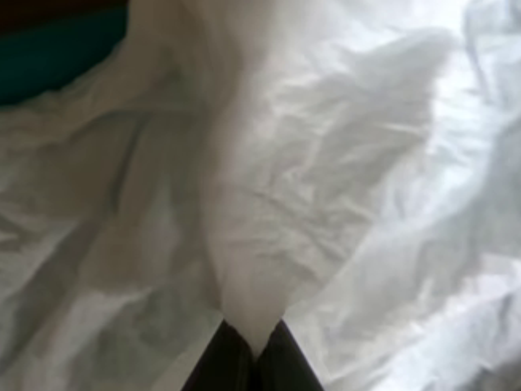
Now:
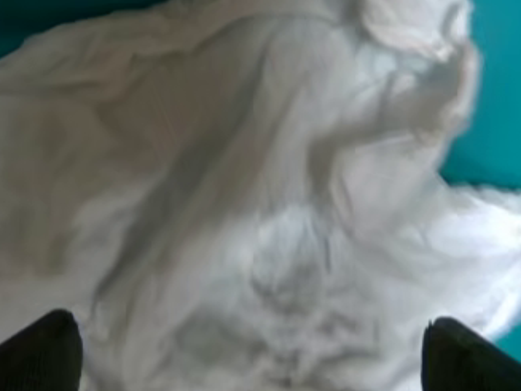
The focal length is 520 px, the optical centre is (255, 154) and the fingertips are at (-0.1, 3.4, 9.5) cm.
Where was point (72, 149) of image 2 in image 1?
out of view
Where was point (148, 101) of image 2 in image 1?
[26, 192]
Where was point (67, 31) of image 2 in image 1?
out of view
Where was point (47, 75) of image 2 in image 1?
out of view
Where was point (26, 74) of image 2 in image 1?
out of view
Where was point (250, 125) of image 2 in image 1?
[122, 212]
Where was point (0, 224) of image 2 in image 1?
out of view
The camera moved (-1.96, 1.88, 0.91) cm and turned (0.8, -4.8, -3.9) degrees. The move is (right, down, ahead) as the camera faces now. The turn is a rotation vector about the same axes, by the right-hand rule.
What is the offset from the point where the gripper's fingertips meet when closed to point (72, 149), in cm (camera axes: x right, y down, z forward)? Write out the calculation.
Match in image 1: out of view, so can't triangulate
Depth by eye ~ 11.5 cm
Right of the camera = (x - centre x) * depth / focal length = (72 - 255) * 11.5 / 520 = -4.0 cm
Down from the camera = (y - centre y) * depth / focal length = (149 - 154) * 11.5 / 520 = -0.1 cm
From the fingertips = (right, down, depth) - fingertips = (-4.0, -0.1, 11.5) - (-0.1, 3.4, 9.5) = (-3.9, -3.5, 2.0) cm
Between the fingers? no
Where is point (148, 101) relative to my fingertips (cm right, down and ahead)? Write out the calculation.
Match in image 1: (26, 192)
Lens distortion: small
Without the rotation = (26, 192) rotated by (-0.8, 4.8, 3.9) degrees = (74, 184)
Parallax in y = 184 - 101 = 83 px
Pixels from centre = 184 - 154 = 30 px
Depth = (focal length * move down - pixels from centre * move ahead) / parallax = (520 * 1.88 - 30 * 0.91) / 83 = (977.6 - 27.3) / 83 = 950.3 / 83 = 11.4 cm
Right of the camera = (x - centre x) * depth / focal length = (148 - 255) * 11.4 / 520 = -2.3 cm
Down from the camera = (y - centre y) * depth / focal length = (101 - 154) * 11.4 / 520 = -1.2 cm
From the fingertips = (right, down, depth) - fingertips = (-2.3, -1.2, 11.4) - (-0.1, 3.4, 9.5) = (-2.2, -4.6, 1.9) cm
Between the fingers? no
